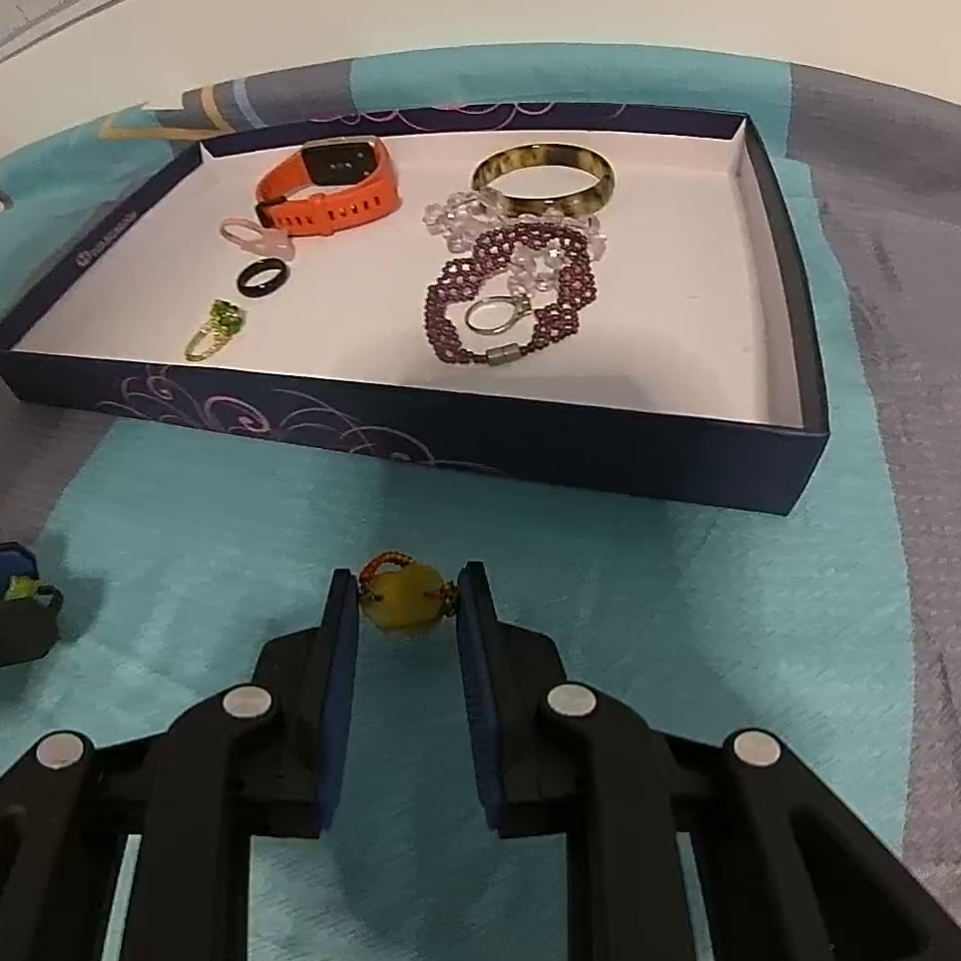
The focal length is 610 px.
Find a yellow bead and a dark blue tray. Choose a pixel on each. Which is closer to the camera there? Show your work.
Yellow bead: at (407, 613), depth ≈ 12.0 cm
Dark blue tray: at (399, 434), depth ≈ 15.7 cm
Comparison: 12.0 < 15.7
Answer: yellow bead
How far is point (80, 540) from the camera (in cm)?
17.5
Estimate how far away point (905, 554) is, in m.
0.113
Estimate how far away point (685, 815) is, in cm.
6.4
